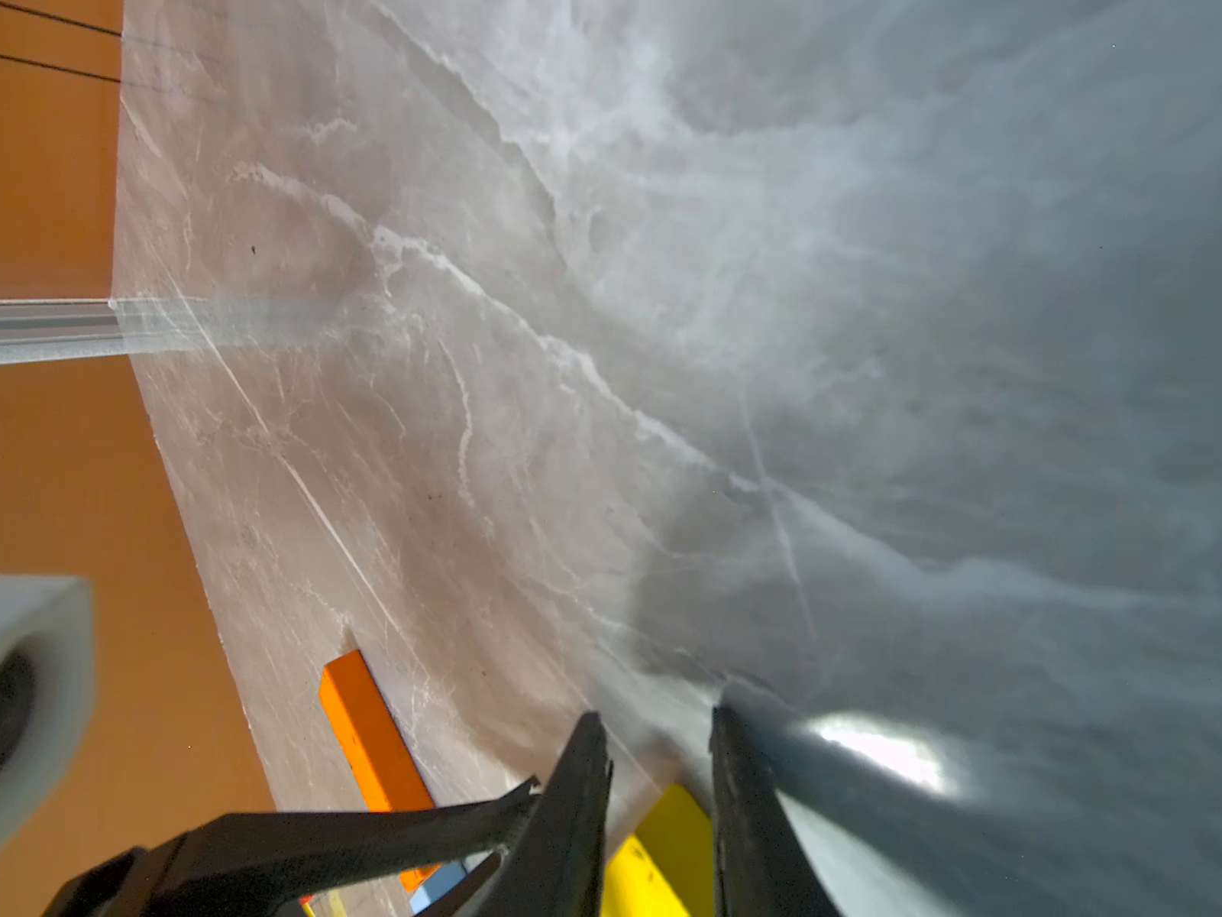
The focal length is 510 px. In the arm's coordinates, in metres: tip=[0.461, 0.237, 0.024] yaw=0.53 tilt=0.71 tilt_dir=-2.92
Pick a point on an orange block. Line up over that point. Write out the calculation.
Orange block: at (352, 701)
Going straight down, the gripper lands at: (691, 712)
Gap right in the picture: about -0.166 m
Gap up in the picture: about -0.079 m (measured parallel to the ground, though from here the point appears above the landing spot)
Picture right, in the arm's axes = (cos(yaw), sin(yaw)) = (cos(0.53), sin(0.53)) = (0.863, 0.506)
Picture up, in the arm's axes = (-sin(yaw), cos(yaw)) = (-0.506, 0.863)
Move = gap right * picture right + gap up * picture up = -0.166 * (0.863, 0.506) + (-0.079) * (-0.506, 0.863) = (-0.103, -0.152) m
Goal = tip + move = (0.461, 0.237) + (-0.103, -0.152) = (0.358, 0.085) m
Length of the move = sqrt((-0.103)^2 + (-0.152)^2) = 0.184 m
Already lined up (within 0.02 m)? 0.184 >= 0.02, so no
